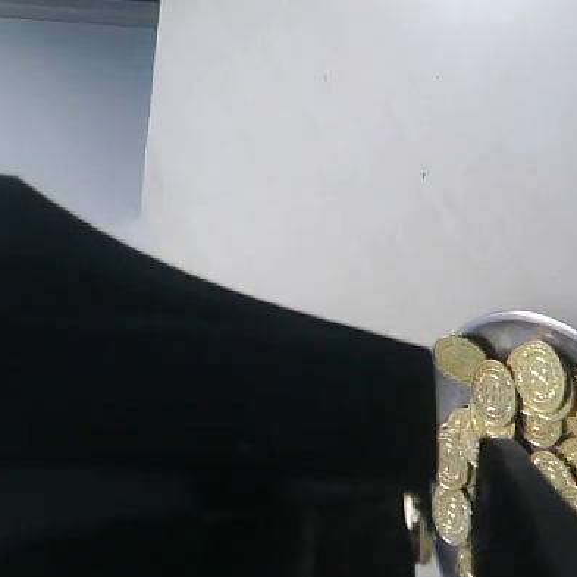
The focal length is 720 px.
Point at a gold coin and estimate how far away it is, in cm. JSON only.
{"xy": [457, 354], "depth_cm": 39.4}
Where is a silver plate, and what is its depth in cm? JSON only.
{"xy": [502, 329], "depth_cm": 36.7}
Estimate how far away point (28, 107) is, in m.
1.160
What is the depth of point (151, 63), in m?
1.380
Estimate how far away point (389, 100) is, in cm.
45.4
